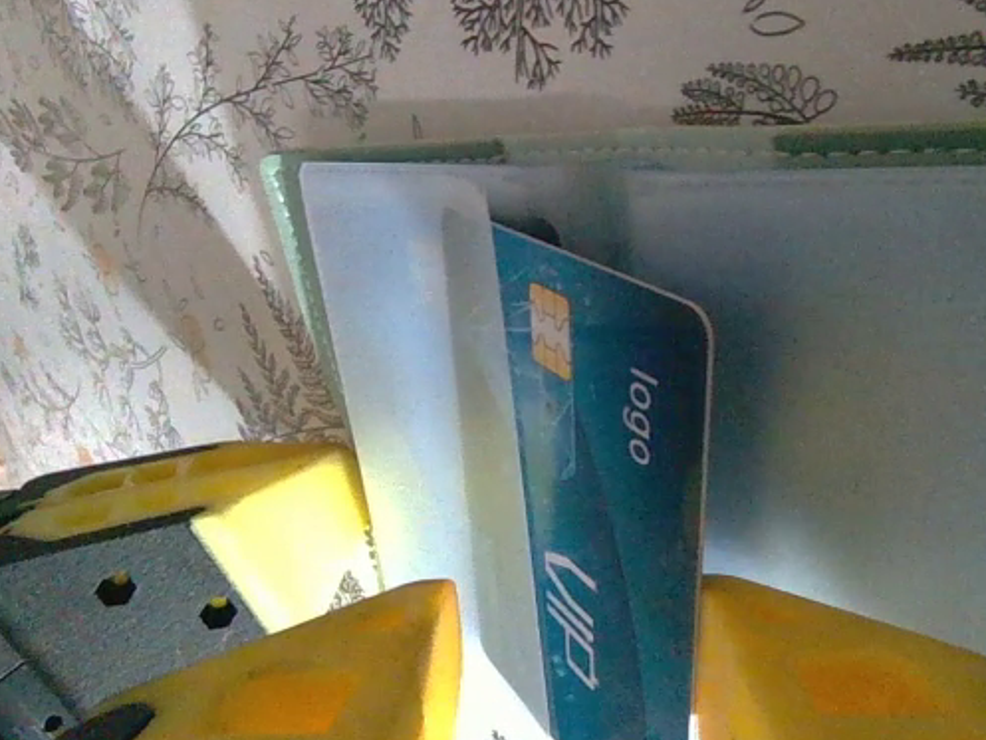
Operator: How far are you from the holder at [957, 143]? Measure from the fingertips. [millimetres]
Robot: 68
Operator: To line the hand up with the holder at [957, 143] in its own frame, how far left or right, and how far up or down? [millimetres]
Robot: right by 38, up by 55
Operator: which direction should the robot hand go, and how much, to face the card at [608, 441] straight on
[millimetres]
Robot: right by 4, up by 15
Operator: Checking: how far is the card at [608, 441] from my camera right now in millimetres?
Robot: 100
